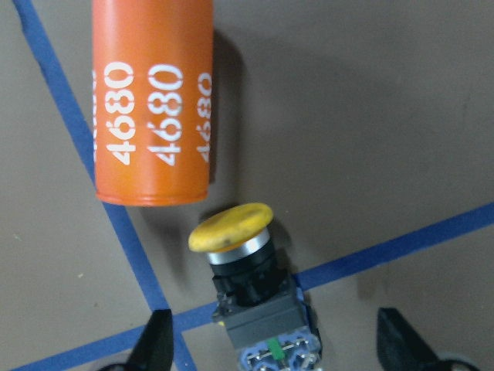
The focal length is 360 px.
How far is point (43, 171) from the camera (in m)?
0.176
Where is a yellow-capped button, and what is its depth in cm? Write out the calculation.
Pixel: (232, 227)
Edge pixels: (190, 248), (270, 208)
Apparent size = sqrt((270 - 190)^2 + (248 - 208)^2) = 89 px
True size: about 3.8 cm
Distance from the camera = focal length * true size / apparent size = 360 * 3.8 / 89 = 15.4 cm
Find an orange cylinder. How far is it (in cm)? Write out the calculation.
Pixel: (153, 44)
Edge pixels: (93, 102), (211, 102)
Apparent size = 211 - 93 = 118 px
True size: about 4.3 cm
Distance from the camera = focal length * true size / apparent size = 360 * 4.3 / 118 = 13.1 cm
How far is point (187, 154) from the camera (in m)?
0.133
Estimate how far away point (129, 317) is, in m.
0.185
